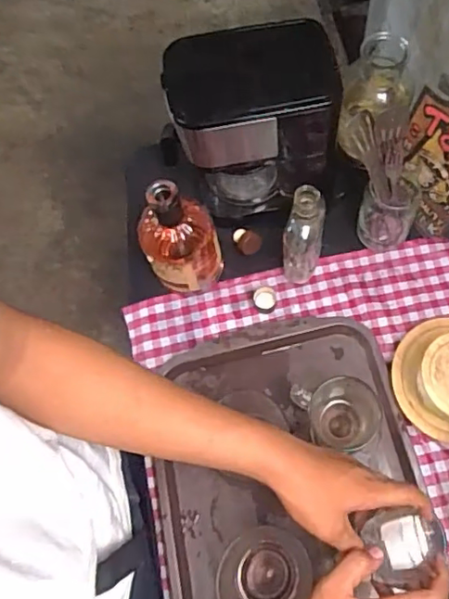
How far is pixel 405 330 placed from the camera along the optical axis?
0.748 metres

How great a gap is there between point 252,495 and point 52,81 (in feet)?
5.493

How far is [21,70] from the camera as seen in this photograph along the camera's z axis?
193.1cm

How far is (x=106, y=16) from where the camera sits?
6.625 feet

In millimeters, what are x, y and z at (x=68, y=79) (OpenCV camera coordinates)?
(-523, -763, 1917)

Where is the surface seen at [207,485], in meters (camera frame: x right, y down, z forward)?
(-0.015, 0.218, 0.712)

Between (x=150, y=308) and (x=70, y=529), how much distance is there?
0.413m

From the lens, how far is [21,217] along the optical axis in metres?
1.746

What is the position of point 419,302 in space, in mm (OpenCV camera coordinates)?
(280, 2, 768)

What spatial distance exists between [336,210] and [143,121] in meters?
1.143

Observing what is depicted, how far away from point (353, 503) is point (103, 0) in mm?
2059

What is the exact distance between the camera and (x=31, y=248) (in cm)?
172.2

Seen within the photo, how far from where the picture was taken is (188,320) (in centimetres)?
80.0

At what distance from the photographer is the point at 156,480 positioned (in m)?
0.727

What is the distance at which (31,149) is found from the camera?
175.8 centimetres

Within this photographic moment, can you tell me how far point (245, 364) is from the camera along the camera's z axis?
764mm
